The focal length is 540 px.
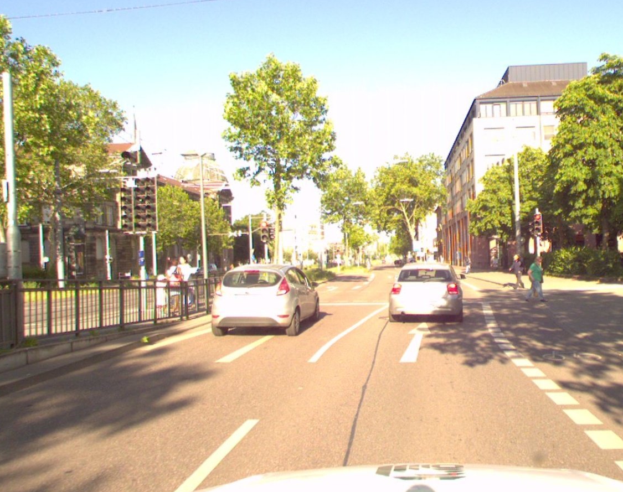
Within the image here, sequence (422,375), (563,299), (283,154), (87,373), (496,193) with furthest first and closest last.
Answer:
(496,193)
(283,154)
(563,299)
(87,373)
(422,375)

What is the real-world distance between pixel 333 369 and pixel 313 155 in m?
19.1

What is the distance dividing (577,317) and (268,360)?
7791mm

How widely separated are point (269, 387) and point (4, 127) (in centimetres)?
547

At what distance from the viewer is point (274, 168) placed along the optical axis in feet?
97.6

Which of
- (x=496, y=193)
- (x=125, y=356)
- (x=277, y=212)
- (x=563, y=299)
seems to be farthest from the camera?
(x=496, y=193)

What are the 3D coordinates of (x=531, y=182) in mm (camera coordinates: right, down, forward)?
(18024, -5163, 41218)

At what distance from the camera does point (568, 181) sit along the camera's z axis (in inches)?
1018

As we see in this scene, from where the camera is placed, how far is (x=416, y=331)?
11133 millimetres

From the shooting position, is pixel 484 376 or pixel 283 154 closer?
pixel 484 376

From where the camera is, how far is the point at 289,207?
2924 centimetres

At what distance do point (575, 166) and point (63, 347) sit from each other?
2512cm

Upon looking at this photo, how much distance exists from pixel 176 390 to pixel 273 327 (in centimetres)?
452

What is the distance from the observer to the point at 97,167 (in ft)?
151

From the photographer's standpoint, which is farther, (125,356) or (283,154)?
(283,154)

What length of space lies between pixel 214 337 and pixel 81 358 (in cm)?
296

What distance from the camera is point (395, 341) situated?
9.90 metres

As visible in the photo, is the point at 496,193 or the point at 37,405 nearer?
the point at 37,405

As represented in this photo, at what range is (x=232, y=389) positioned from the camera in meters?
6.73

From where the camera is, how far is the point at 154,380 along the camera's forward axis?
24.2ft

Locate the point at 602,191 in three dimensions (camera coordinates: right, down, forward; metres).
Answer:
(14.69, -2.73, 24.86)

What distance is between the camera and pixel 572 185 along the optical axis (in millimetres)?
26554

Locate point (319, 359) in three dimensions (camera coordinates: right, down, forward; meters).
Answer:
(0.20, 1.76, 8.48)
